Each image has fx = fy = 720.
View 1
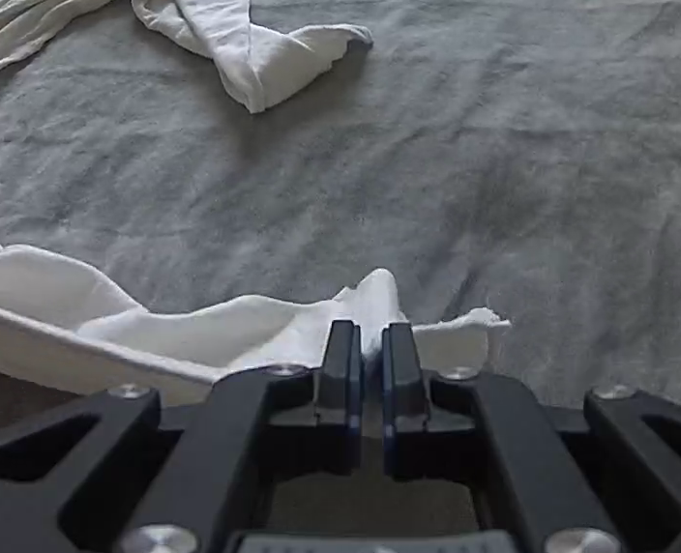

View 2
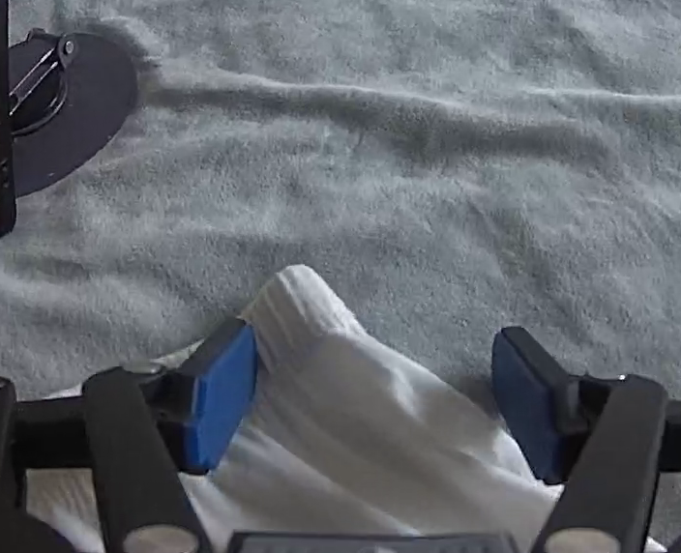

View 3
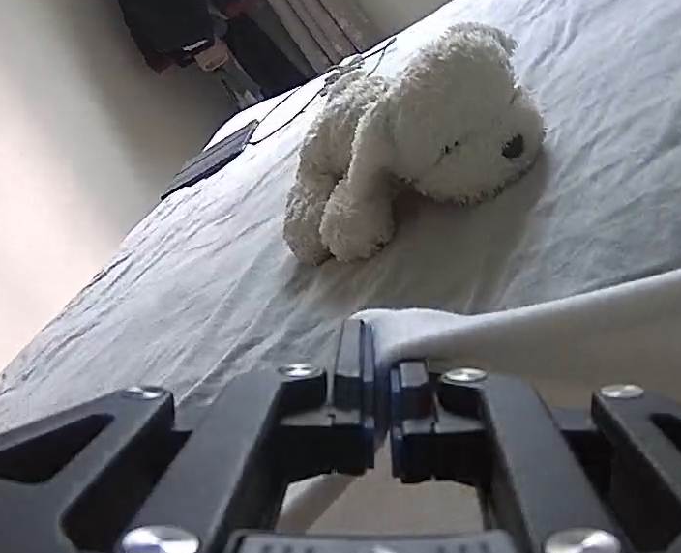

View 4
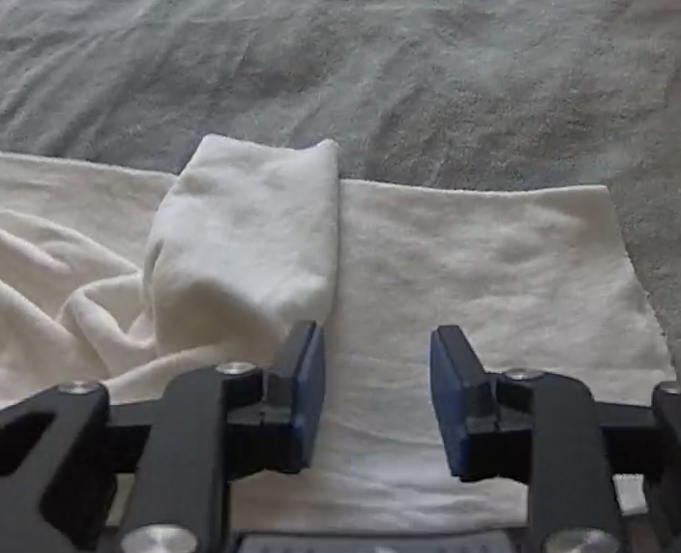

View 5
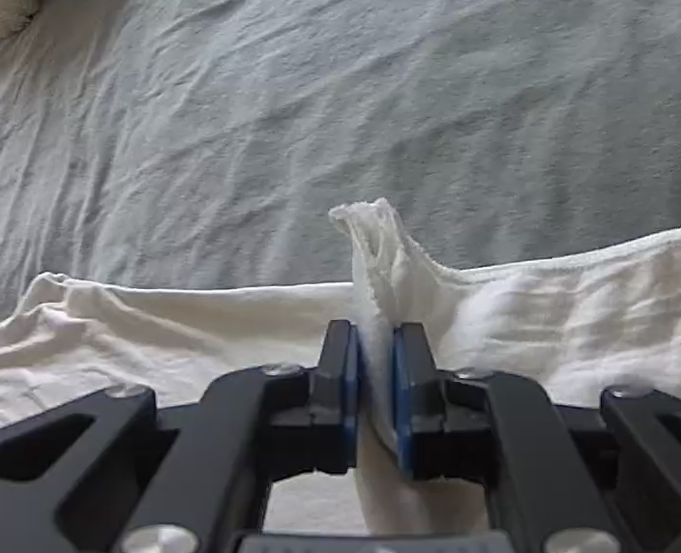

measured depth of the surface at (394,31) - 31.0 centimeters
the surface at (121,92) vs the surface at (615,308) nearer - the surface at (615,308)
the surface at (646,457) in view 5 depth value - 7.4 centimeters
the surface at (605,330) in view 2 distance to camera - 17.6 centimeters
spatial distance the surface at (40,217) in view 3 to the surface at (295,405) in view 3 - 209.1 centimeters
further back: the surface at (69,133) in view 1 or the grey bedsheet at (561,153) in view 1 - the surface at (69,133) in view 1
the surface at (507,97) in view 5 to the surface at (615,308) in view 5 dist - 11.6 centimeters
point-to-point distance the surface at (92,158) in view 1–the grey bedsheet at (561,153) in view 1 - 22.7 centimeters
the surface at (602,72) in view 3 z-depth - 57.7 centimeters
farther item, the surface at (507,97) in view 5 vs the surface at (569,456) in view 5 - the surface at (507,97) in view 5
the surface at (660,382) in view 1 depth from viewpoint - 23.7 centimeters
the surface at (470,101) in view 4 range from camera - 24.4 centimeters
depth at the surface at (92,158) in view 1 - 34.4 centimeters
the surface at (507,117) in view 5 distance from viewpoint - 25.2 centimeters
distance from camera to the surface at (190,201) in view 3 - 137.8 centimeters
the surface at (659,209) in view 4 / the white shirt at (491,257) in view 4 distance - 5.8 centimeters
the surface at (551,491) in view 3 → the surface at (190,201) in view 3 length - 135.7 centimeters
